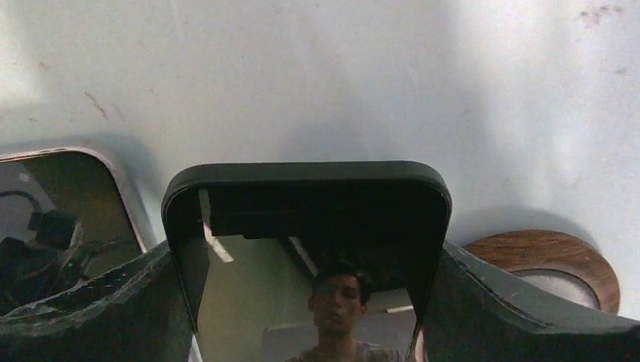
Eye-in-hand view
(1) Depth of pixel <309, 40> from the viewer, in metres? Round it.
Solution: 0.12 metres
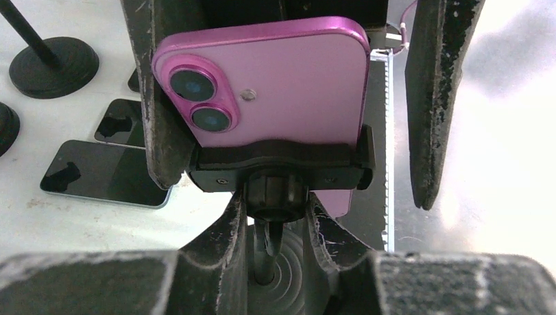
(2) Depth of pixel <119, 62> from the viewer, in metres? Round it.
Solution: 0.45 metres
